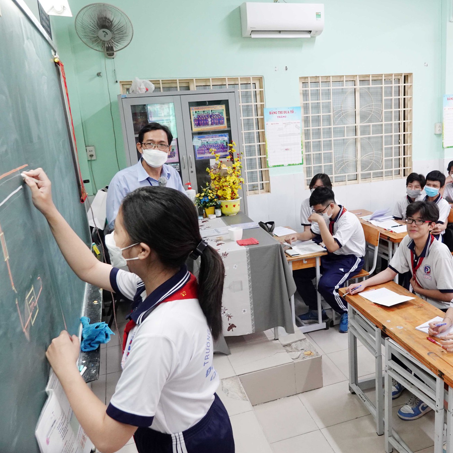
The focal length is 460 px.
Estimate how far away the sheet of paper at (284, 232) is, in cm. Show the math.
Edges: (273, 233), (294, 230)
Physical size ≈ 21.4 cm
Apparent size = √((294 − 273)² + (233 − 230)²) = 21 px
Depth = focal length × physical size ÷ apparent size = 460 × 21.4 ÷ 21 = 468.8 cm
